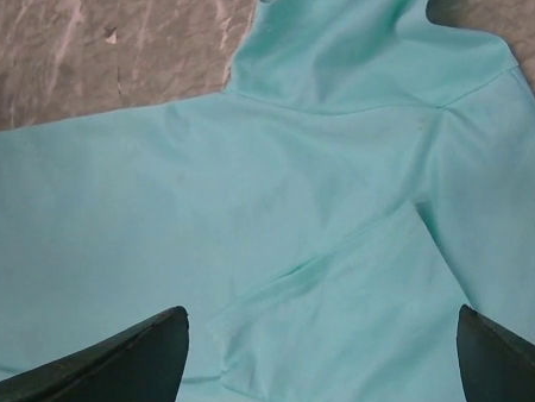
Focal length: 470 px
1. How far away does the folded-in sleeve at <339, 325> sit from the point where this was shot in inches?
11.7
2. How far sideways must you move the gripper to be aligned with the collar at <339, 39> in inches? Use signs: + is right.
+0.2
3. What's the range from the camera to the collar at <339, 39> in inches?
11.5
